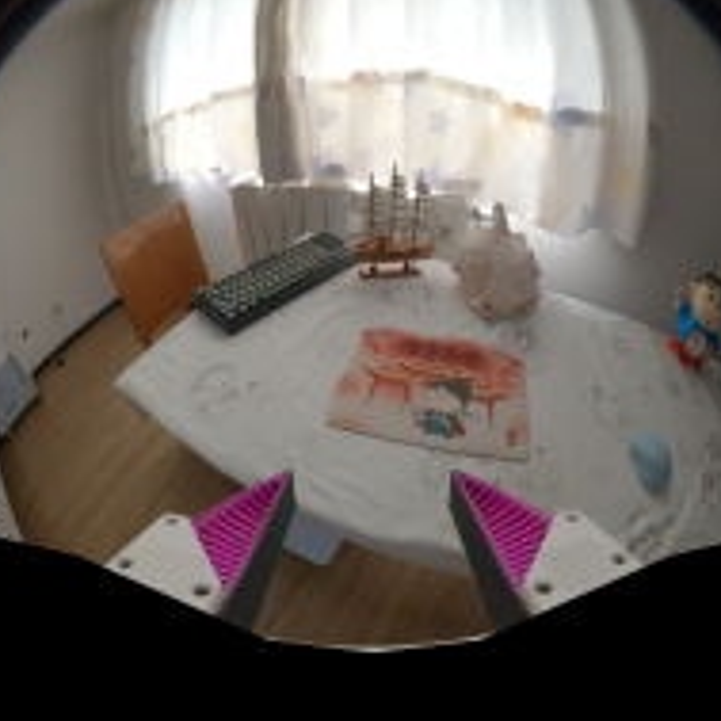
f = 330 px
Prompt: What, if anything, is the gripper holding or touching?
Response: Nothing; the gripper is open and empty.

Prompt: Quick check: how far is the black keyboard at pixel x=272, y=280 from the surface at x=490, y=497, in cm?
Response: 55.4cm

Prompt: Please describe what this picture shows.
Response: The picture shows an open gripper with pink ribbed fingers before a table with a white covering, on which a keyboard, a model sailing ship, a large shell, a reddish illustrated mat, a cartoon-like figure and a light blue rounded object are placed, with a curtained window behind.

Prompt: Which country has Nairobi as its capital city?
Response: Kenya

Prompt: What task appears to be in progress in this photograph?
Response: Possibly tabletop object manipulation; the specific task is unclear.

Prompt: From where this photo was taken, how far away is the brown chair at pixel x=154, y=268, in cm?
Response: 88.1cm

